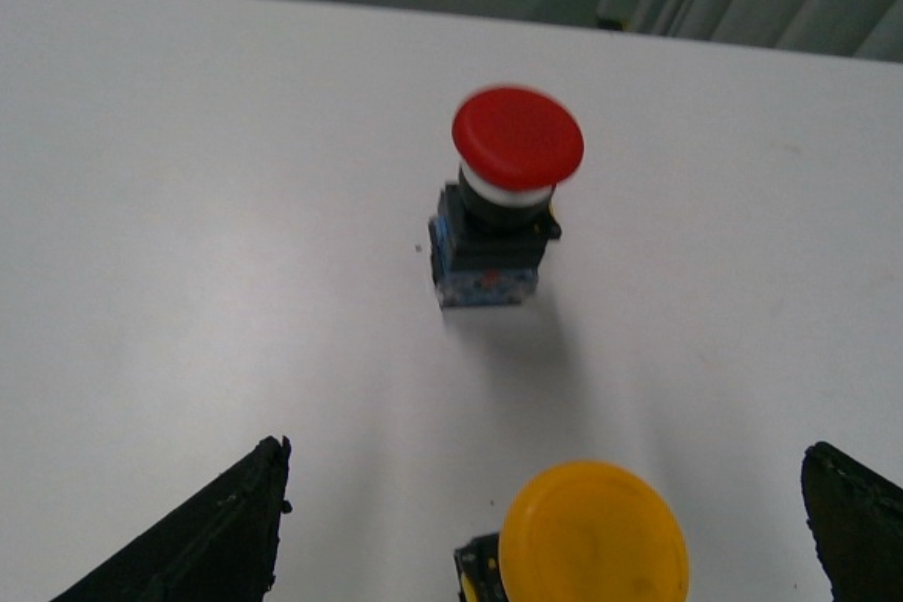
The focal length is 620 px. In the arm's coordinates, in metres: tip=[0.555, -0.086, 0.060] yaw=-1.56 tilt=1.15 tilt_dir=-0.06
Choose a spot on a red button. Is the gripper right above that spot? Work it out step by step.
Red button: at (506, 199)
Spot straight below the gripper: (499, 513)
Offset right in the image ≈ 0.002 m
Offset up in the image ≈ 0.089 m
Image right, in the arm's axes = (cos(yaw), sin(yaw)) = (cos(-1.56), sin(-1.56)) = (0.011, -1.000)
Image up, in the arm's axes = (-sin(yaw), cos(yaw)) = (1.000, 0.011)
Move = offset right · image right + offset up · image up = 0.002 · (0.011, -1.000) + 0.089 · (1.000, 0.011) = (0.089, -0.001) m
Goal = tip + move = (0.555, -0.086) + (0.089, -0.001) = (0.644, -0.087) m
Distance to move = √(0.089² + (-0.001)²) = 0.089 m
Lined up (within 0.02 m)? 0.089 ≥ 0.02, so no
